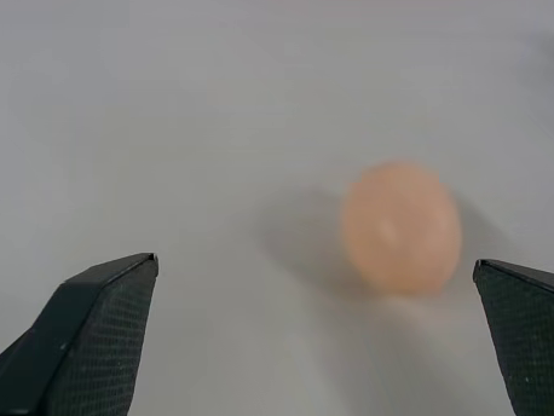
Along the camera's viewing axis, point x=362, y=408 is 12.4 cm out.
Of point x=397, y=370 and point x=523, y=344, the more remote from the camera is point x=397, y=370.
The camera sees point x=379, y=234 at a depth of 14.7 cm.
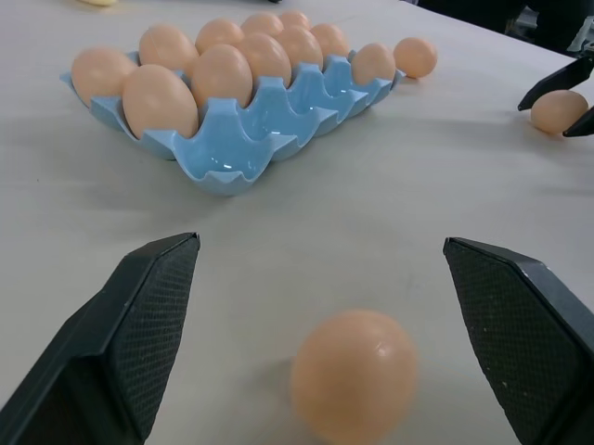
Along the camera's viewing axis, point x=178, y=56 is 21.6 cm out.
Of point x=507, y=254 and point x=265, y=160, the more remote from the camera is point x=265, y=160.
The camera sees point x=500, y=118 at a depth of 34.6 cm.
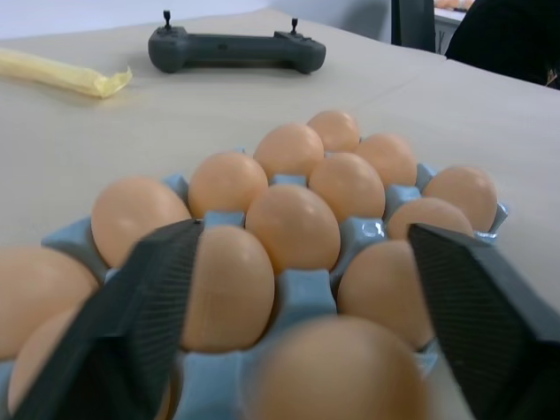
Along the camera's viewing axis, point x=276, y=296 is 12.7 cm out.
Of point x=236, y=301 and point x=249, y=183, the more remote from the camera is point x=249, y=183.
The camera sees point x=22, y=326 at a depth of 10.7 cm.
